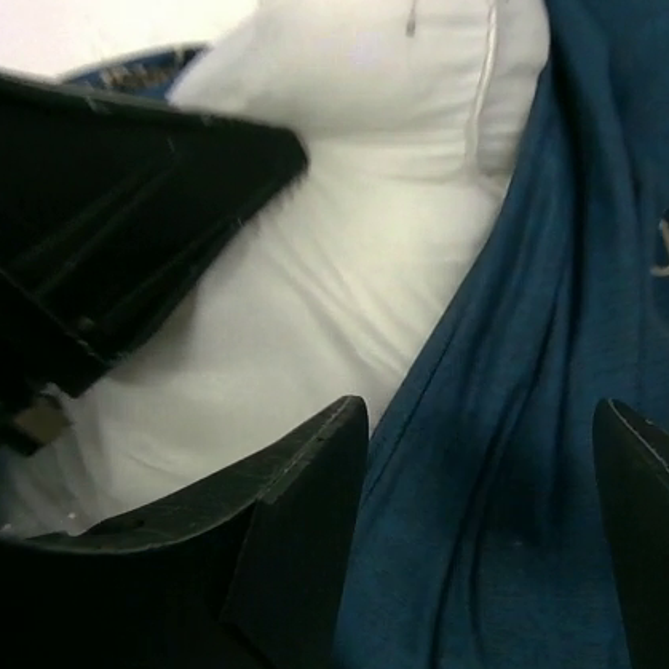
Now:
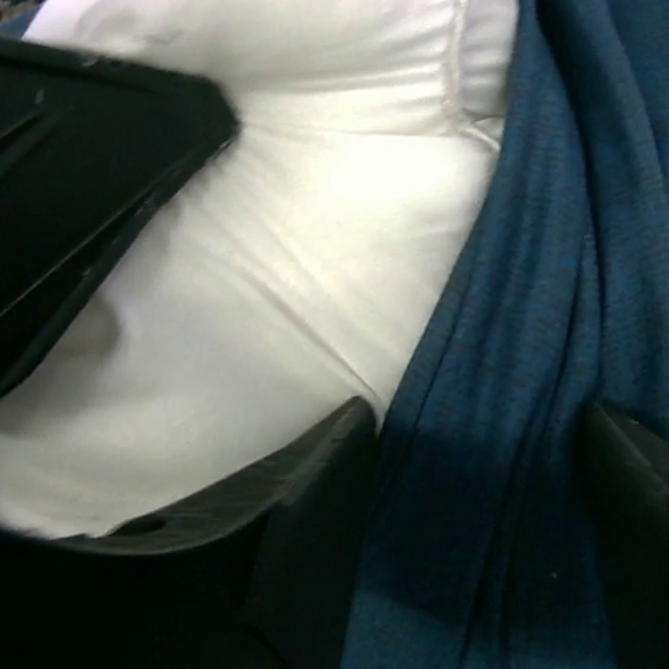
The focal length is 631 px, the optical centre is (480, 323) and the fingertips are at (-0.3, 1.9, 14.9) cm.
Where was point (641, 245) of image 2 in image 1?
[613, 282]
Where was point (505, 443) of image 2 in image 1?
[482, 429]
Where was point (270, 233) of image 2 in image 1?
[320, 249]
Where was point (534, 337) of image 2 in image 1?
[513, 348]
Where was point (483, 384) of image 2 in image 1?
[472, 382]
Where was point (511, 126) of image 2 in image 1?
[516, 182]
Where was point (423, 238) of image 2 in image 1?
[437, 264]
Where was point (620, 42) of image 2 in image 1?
[617, 120]
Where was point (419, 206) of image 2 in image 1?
[436, 239]
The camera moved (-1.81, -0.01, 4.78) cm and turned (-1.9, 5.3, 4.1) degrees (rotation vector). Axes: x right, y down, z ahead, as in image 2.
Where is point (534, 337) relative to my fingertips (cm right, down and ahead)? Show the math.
In image 1: (513, 348)
Lens distortion: small
Corrected for the turn = (513, 348) rotated by (1.9, -5.3, -4.1) degrees = (456, 327)
Disparity in x = 456 - 534 = -78 px
Pixels from centre = 456 - 480 = -24 px
Depth = (focal length * move right - pixels from centre * move ahead) / disparity = (631 * (-1.81) - (-24) * 4.78) / (-78) = (-1142.11 - (-114.72)) / (-78) = -1027.39 / (-78) = 13.2 cm
Right of the camera = (x - centre x) * depth / focal length = (534 - 480) * 13.2 / 631 = 1.1 cm
Down from the camera = (y - centre y) * depth / focal length = (337 - 323) * 13.2 / 631 = 0.3 cm
From the fingertips = (right, down, depth) - fingertips = (1.1, 0.3, 13.2) - (-0.3, 1.9, 14.9) = (1.4, -1.6, -1.7) cm
If I closed now, would that point be between the fingertips? no
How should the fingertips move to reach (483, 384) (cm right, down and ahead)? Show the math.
In image 1: (472, 382)
Lens distortion: small
Corrected for the turn = (472, 382) rotated by (1.9, -5.3, -4.1) degrees = (417, 364)
Disparity in x = 417 - 483 = -66 px
Pixels from centre = 417 - 480 = -63 px
Depth = (focal length * move right - pixels from centre * move ahead) / disparity = (631 * (-1.81) - (-63) * 4.78) / (-66) = (-1142.11 - (-301.14)) / (-66) = -840.97 / (-66) = 12.7 cm
Right of the camera = (x - centre x) * depth / focal length = (483 - 480) * 12.7 / 631 = 0.1 cm
Down from the camera = (y - centre y) * depth / focal length = (384 - 323) * 12.7 / 631 = 1.2 cm
From the fingertips = (right, down, depth) - fingertips = (0.1, 1.2, 12.7) - (-0.3, 1.9, 14.9) = (0.4, -0.7, -2.2) cm
If I closed now, would that point be between the fingertips? no
